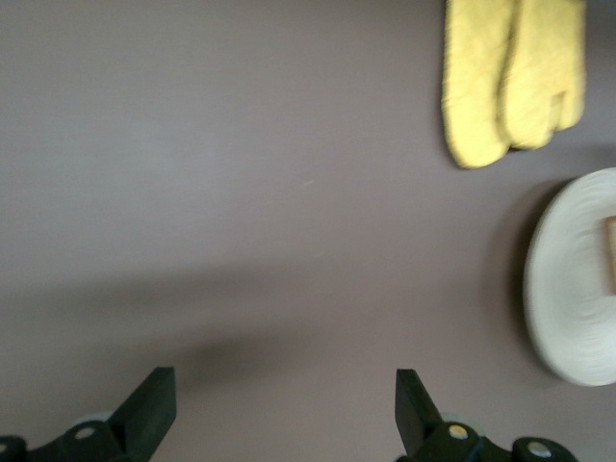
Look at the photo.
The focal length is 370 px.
**Which has the lower depth value, the surface at x=527, y=387 or the surface at x=417, y=171?**
The surface at x=417, y=171.

**What's the distance to the surface at x=563, y=253 from the camera position?**
The surface at x=563, y=253 sits about 19.1in away.

**The surface at x=435, y=201: less than 40in from camera?**
yes

**Does the surface at x=31, y=88 sit beyond the 7in mark from the camera?**
yes

**What's the spatial distance between the surface at x=99, y=410 and the surface at x=417, y=171?**
My estimate is 15.5in.

